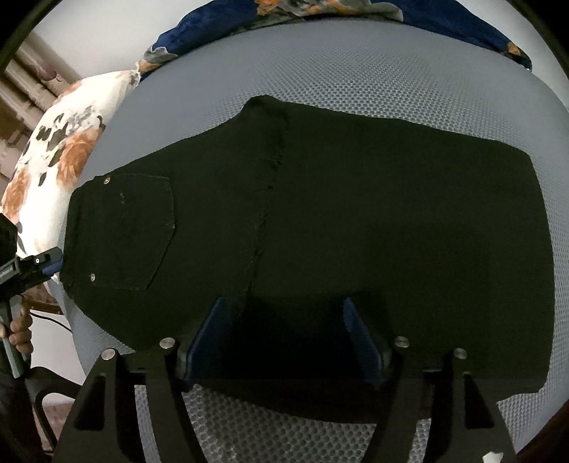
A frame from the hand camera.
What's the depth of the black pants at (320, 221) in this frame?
133 millimeters.
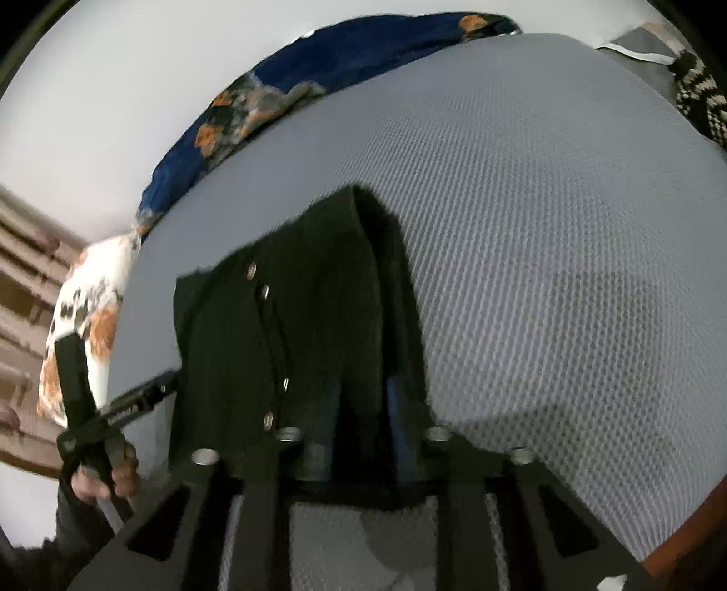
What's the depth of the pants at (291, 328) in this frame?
170 millimeters.
